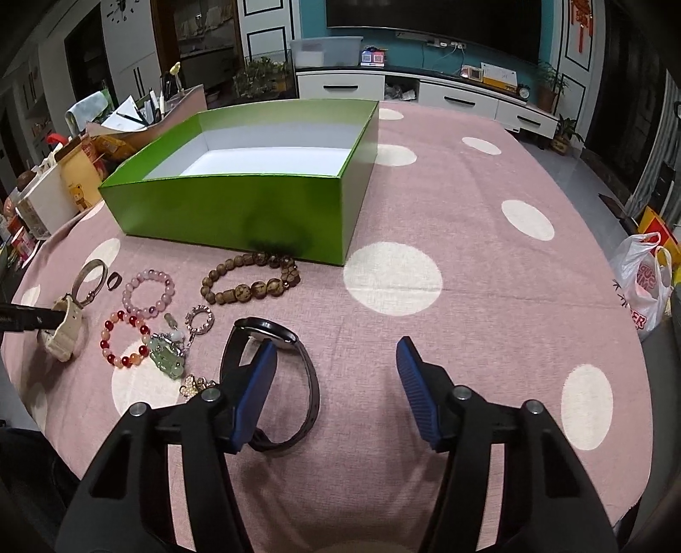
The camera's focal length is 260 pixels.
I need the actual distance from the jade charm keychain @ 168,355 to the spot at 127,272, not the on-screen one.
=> 13.0 centimetres.
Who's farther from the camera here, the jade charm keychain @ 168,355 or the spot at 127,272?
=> The spot at 127,272.
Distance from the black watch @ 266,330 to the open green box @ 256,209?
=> 8.3 centimetres.
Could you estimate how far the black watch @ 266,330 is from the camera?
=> 13.1 centimetres.
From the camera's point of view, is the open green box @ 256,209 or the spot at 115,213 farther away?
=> The spot at 115,213.
